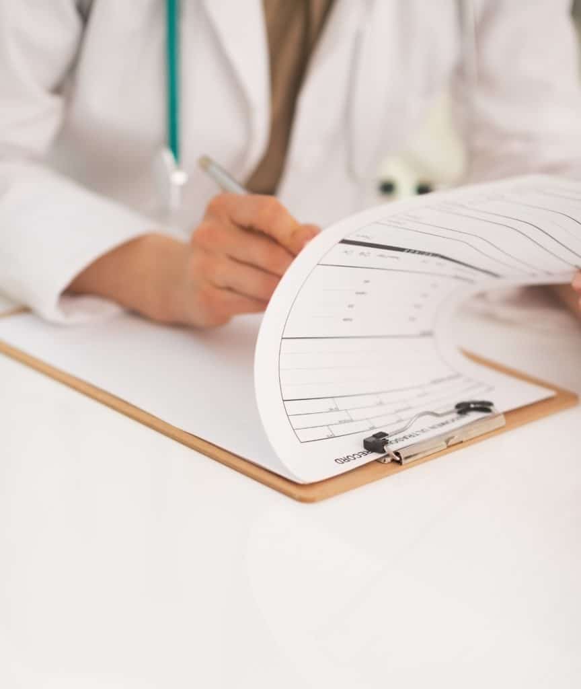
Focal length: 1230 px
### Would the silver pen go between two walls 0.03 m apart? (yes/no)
yes

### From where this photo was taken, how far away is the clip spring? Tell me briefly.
The depth is 0.836 m.

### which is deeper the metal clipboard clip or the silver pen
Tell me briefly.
Looks like the silver pen.

